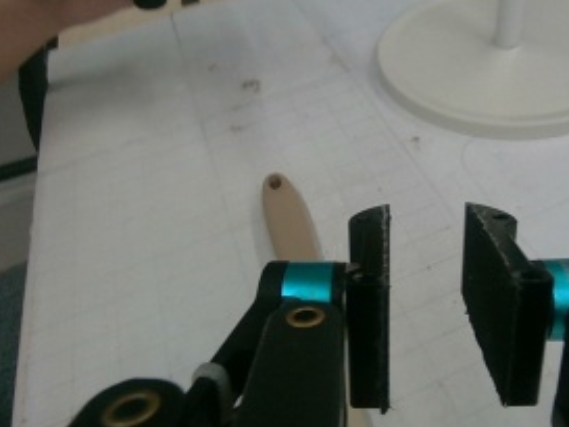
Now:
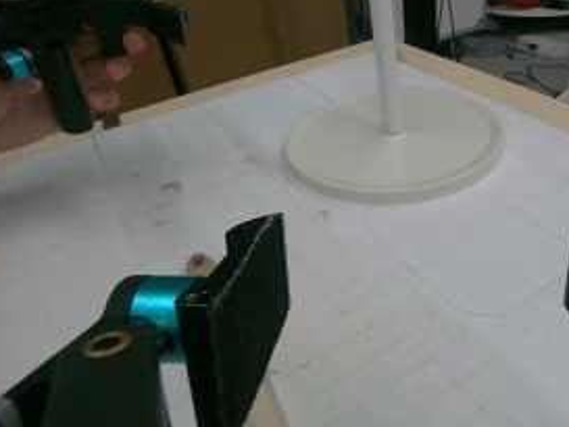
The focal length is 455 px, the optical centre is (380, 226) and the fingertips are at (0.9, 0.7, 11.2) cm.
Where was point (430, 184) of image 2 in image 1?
[546, 120]
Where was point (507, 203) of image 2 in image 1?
out of view
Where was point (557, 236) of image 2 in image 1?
out of view
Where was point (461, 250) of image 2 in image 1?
out of view
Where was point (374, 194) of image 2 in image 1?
[476, 124]
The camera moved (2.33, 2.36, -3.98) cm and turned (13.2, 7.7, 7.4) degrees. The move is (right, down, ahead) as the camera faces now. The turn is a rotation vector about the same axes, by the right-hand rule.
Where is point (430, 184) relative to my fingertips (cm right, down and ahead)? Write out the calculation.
In image 1: (546, 120)
Lens distortion: small
With the camera's turn undone = (546, 120) rotated by (-13.2, -7.7, -7.4) degrees = (468, 213)
Parallax in x = 468 - 430 = 38 px
Pixels from centre = 468 - 380 = 88 px
Depth = (focal length * move right - pixels from centre * move ahead) / parallax = (455 * 2.33 - 88 * (-3.98)) / 38 = (1060.15 - (-350.24)) / 38 = 1410.39 / 38 = 37.1 cm
Right of the camera = (x - centre x) * depth / focal length = (430 - 380) * 37.1 / 455 = 4.1 cm
Down from the camera = (y - centre y) * depth / focal length = (184 - 226) * 37.1 / 455 = -3.4 cm
From the fingertips = (right, down, depth) - fingertips = (4.1, -3.4, 37.1) - (0.9, 0.7, 11.2) = (3.2, -4.1, 25.9) cm
Between the fingers? no
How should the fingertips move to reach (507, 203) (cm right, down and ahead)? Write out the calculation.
In image 1: out of view, so can't triangulate
Depth by eye ~ 35.2 cm
Right of the camera = (x - centre x) * depth / focal length = (507 - 380) * 35.2 / 455 = 9.8 cm
Down from the camera = (y - centre y) * depth / focal length = (203 - 226) * 35.2 / 455 = -1.8 cm
From the fingertips = (right, down, depth) - fingertips = (9.8, -1.8, 35.2) - (0.9, 0.7, 11.2) = (8.9, -2.5, 24.0) cm
Between the fingers? no
